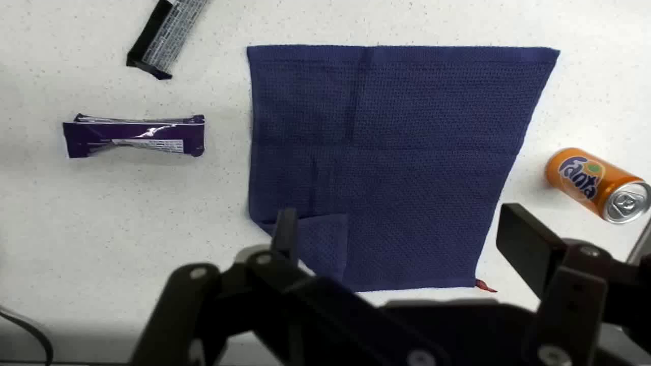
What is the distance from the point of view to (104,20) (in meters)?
0.373

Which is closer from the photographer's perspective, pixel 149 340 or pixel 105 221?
pixel 149 340

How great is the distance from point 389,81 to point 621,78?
0.287 meters

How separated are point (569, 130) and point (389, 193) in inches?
9.49

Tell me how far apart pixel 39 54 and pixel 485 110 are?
19.33 inches

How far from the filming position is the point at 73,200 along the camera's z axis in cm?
45.0

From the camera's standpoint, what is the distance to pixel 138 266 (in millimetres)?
498

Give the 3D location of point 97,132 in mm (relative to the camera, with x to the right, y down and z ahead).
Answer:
(-244, -49, 393)

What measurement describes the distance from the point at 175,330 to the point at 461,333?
6.5cm

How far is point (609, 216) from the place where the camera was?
15.96 inches

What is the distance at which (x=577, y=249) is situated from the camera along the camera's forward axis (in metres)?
0.117

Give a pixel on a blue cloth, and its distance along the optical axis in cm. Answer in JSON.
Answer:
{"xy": [396, 152], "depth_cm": 46.0}

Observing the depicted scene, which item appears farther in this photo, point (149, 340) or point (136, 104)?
point (136, 104)

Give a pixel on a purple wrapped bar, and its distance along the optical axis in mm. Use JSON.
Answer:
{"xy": [135, 136], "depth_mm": 398}

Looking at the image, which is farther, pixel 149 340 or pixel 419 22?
pixel 419 22

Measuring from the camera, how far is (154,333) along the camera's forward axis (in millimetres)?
83

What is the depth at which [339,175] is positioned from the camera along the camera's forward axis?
1.530 feet

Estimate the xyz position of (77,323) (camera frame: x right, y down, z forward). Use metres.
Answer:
(-0.359, 0.206, 0.529)

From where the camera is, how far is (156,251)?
1.608 ft
